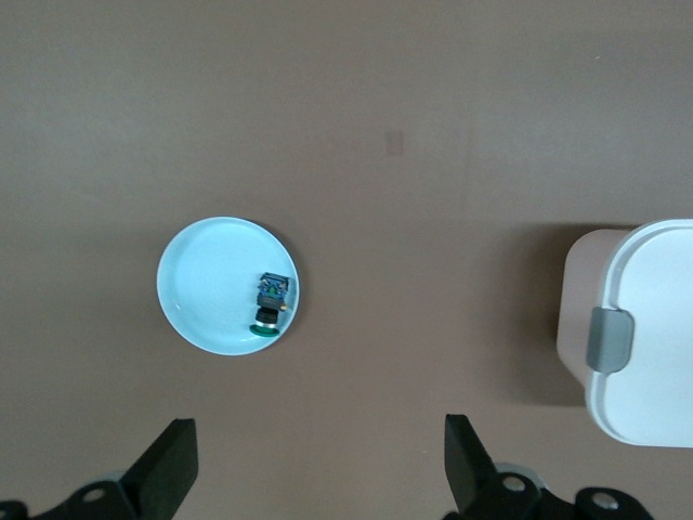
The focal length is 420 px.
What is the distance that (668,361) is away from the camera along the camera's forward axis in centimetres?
40.8

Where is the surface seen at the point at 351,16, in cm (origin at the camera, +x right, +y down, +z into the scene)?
(0.2, -29.4, 49.5)

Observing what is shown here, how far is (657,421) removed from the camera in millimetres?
421

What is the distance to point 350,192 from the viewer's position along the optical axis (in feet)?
1.75

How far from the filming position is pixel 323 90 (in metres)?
0.51

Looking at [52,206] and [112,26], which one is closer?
[112,26]

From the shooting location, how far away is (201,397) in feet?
1.94

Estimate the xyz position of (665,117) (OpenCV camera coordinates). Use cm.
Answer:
(38.9, -18.1, 51.3)

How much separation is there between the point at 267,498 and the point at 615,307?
53.7 centimetres

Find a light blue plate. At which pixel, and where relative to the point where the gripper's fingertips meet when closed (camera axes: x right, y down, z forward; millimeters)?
(206, 282), offset (-181, -39, 394)

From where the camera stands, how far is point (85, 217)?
545 millimetres

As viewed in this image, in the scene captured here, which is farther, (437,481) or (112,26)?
(437,481)

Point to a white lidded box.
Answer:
(650, 325)

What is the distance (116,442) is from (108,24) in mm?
561

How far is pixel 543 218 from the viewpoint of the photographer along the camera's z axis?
0.54 m

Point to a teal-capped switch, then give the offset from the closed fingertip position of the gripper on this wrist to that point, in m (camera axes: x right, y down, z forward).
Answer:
(270, 302), offset (-0.091, -0.014, 0.368)

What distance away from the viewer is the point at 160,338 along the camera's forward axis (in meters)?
0.58

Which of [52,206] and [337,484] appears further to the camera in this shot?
[337,484]

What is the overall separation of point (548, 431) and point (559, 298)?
0.20 meters

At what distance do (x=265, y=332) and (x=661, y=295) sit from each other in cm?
43.6
